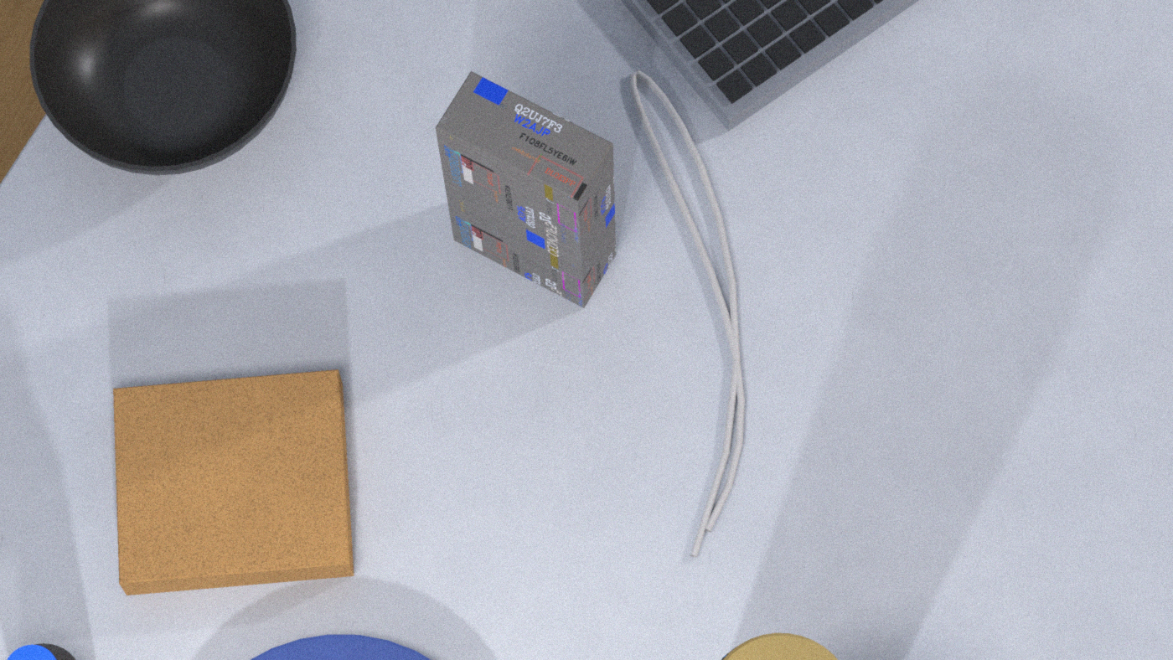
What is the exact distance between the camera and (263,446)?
1.781 metres

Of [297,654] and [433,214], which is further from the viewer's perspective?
[433,214]

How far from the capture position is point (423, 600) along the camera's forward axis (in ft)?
5.828

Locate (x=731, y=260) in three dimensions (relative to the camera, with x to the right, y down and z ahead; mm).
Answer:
(88, -42, 1842)

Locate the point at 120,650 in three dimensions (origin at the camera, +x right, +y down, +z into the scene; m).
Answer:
(-0.274, 0.188, 1.770)

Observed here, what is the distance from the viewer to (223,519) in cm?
176.6

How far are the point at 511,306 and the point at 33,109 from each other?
39.17 inches

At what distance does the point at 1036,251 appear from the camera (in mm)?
1844

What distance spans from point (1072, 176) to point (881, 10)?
0.159 meters

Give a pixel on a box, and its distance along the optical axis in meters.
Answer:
[232,482], 1.774 meters

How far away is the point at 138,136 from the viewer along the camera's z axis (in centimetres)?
187.5

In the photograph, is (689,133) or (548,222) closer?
(548,222)

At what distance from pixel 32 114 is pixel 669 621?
1.142 m

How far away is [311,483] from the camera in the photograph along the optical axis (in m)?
1.772

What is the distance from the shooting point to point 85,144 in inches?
72.39

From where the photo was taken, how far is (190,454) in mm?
1780

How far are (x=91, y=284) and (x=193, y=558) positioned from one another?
199 millimetres

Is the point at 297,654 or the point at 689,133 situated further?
the point at 689,133
